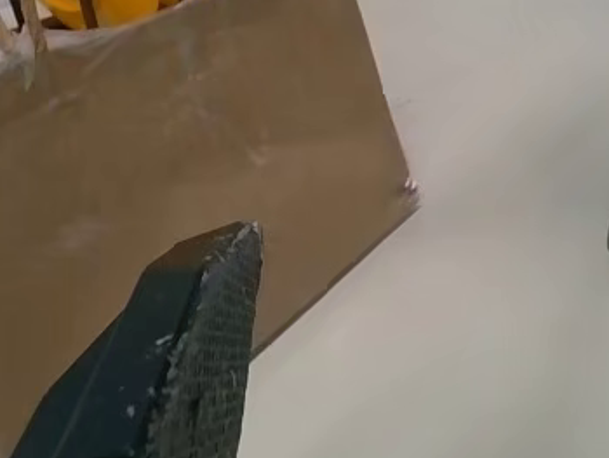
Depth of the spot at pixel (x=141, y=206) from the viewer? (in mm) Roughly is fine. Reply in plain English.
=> The spot at pixel (x=141, y=206) has a depth from the camera of 227 mm.
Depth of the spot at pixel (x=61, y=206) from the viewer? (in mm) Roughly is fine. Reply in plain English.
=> The spot at pixel (x=61, y=206) has a depth from the camera of 210 mm.
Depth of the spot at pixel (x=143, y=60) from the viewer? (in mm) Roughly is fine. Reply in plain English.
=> The spot at pixel (x=143, y=60) has a depth from the camera of 219 mm.
